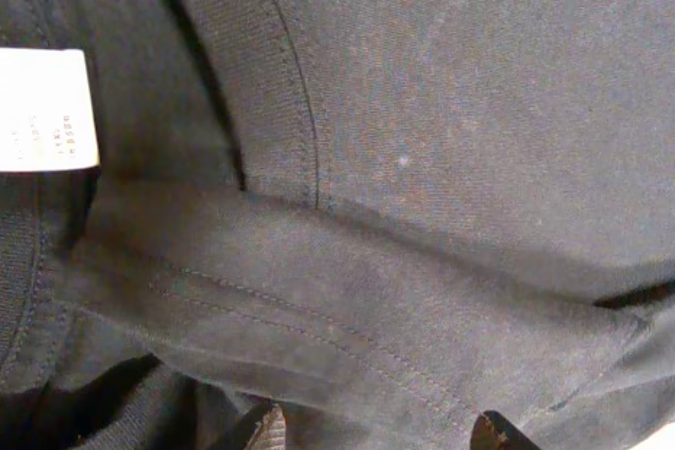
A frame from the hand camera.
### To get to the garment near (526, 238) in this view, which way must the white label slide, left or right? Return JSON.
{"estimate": "right"}

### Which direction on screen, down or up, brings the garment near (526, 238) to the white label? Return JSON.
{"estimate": "up"}

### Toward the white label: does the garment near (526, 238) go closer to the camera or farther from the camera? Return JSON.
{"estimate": "closer"}

